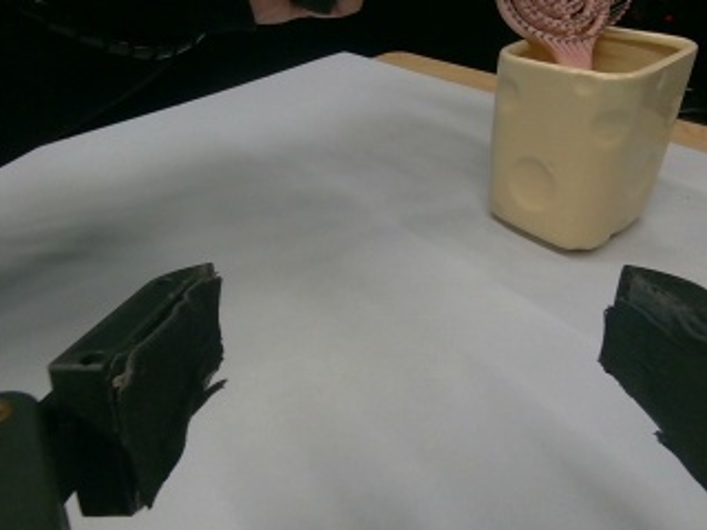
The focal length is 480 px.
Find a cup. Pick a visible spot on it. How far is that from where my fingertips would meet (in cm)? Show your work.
Where the fingertips would meet: at (401, 292), depth: about 11.2 cm
Cup: at (588, 133), depth: about 24.0 cm
Ahead = object depth - fingertip depth = 24.0 - 11.2 = 12.8 cm
Right of the fingertips: about 10.4 cm
Down from the fingertips: about -7.2 cm
Straight-line distance = sqrt(ahead^2 + right^2 + down^2) = sqrt(12.8^2 + 10.4^2 + (-7.2)^2) = 18.0 cm
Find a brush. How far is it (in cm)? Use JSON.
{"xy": [555, 23], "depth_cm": 26.4}
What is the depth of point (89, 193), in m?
0.411
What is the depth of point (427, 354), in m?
0.243
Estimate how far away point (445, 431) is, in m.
0.209
